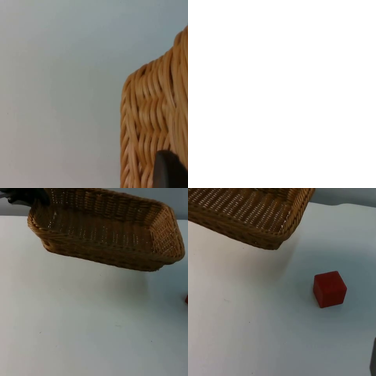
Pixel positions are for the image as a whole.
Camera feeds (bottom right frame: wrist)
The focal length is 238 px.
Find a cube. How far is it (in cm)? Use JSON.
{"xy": [330, 289], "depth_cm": 45.1}
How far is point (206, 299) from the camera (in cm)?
49.2
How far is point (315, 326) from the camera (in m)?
0.454
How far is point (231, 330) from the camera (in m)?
0.445
